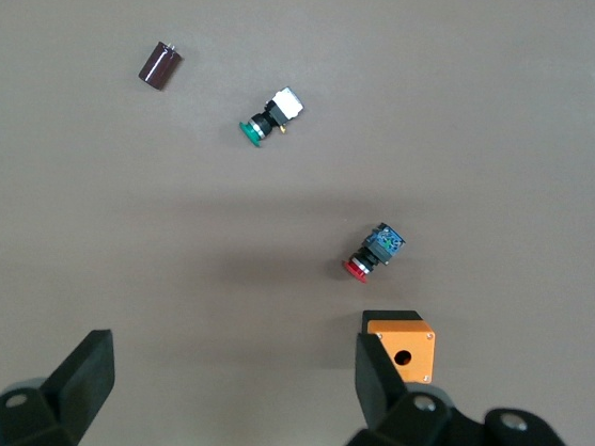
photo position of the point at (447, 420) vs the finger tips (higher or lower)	lower
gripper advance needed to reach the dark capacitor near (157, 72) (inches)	14
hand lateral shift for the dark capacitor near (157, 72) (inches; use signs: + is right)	-5
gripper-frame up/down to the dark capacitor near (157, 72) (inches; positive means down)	-7
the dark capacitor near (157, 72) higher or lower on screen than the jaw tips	higher
